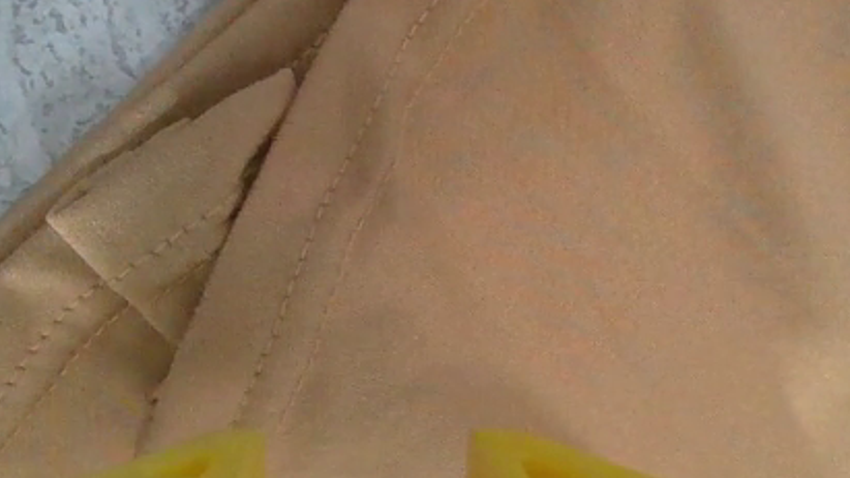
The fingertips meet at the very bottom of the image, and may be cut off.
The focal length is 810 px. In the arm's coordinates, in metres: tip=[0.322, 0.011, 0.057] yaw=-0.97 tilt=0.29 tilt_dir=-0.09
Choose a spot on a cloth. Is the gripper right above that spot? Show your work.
Cloth: at (580, 145)
Where the gripper would land: (321, 343)
Gap right in the picture ≈ 0.042 m
Gap up in the picture ≈ 0.029 m
Picture right, in the arm's axes = (cos(yaw), sin(yaw)) = (cos(-0.97), sin(-0.97)) = (0.565, -0.825)
Picture up, in the arm's axes = (-sin(yaw), cos(yaw)) = (0.825, 0.565)
Move = gap right × picture right + gap up × picture up = 0.042 × (0.565, -0.825) + 0.029 × (0.825, 0.565) = (0.048, -0.018) m
Target = tip + move = (0.322, 0.011) + (0.048, -0.018) = (0.370, -0.007) m
Distance to move = √(0.048² + (-0.018)²) = 0.051 m
Lined up (within 0.02 m)? 0.051 ≥ 0.02, so no
